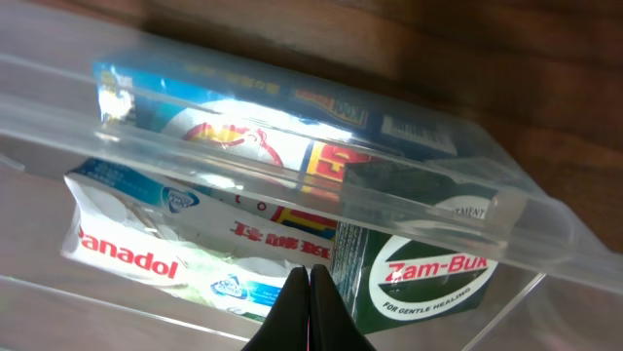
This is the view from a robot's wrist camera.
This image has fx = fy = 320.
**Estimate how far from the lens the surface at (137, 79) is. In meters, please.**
Roughly 0.116 meters

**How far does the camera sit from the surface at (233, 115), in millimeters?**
Roughly 117 millimeters

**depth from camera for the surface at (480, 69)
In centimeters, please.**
Roughly 13.7 centimeters

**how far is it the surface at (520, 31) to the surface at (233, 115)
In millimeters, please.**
Roughly 120 millimeters

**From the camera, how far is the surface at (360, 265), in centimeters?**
Roughly 9.1 centimeters

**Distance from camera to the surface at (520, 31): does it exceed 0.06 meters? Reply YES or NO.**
YES

